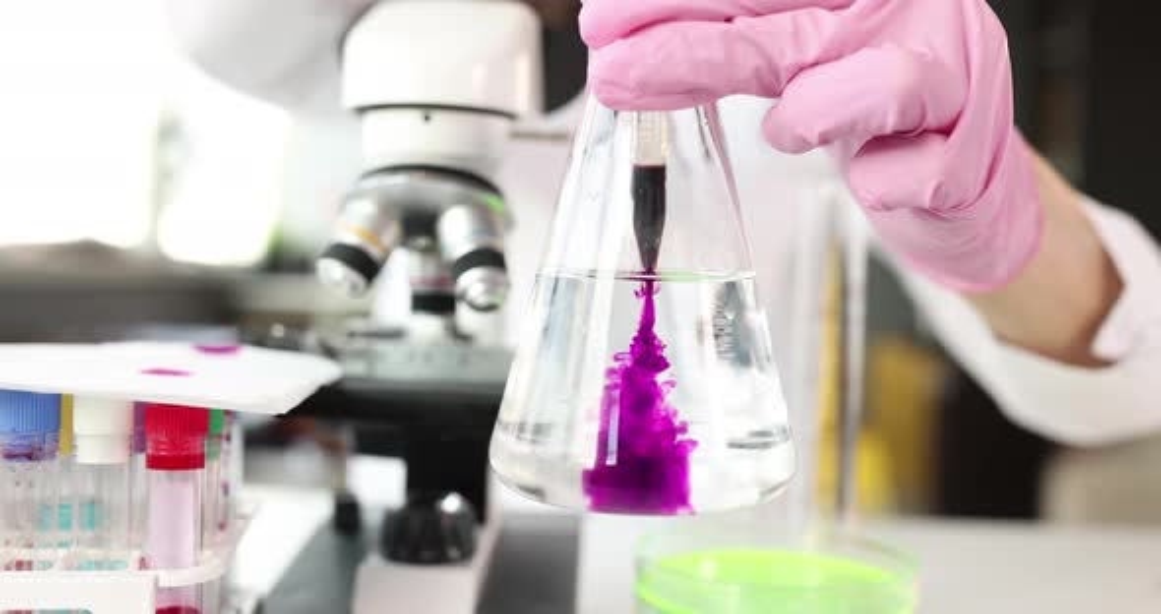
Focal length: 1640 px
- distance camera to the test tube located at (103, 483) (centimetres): 53
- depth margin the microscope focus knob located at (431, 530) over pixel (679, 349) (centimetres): 11
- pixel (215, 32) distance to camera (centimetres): 64
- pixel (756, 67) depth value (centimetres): 54
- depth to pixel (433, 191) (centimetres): 62
